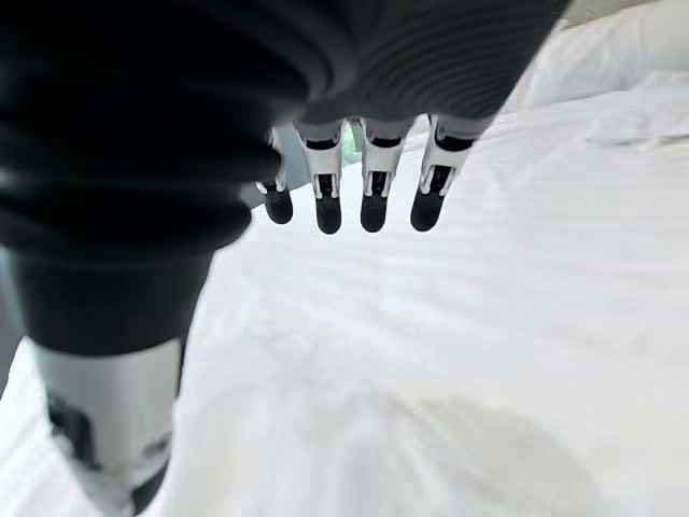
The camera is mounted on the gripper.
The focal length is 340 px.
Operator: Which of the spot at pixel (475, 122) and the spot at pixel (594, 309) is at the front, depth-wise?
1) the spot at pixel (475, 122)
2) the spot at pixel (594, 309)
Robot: 1
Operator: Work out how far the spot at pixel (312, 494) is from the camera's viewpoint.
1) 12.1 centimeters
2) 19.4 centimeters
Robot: 2
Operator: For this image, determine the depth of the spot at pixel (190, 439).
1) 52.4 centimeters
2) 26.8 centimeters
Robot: 2
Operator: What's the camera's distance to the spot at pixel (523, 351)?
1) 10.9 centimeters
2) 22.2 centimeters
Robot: 2
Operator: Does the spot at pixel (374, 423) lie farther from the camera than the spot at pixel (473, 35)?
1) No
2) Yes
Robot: 2
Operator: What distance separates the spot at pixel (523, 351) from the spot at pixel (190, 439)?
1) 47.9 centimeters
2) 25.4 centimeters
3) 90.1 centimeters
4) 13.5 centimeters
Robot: 2
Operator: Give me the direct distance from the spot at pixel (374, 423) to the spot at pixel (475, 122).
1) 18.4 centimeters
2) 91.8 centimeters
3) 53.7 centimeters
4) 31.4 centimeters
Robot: 1
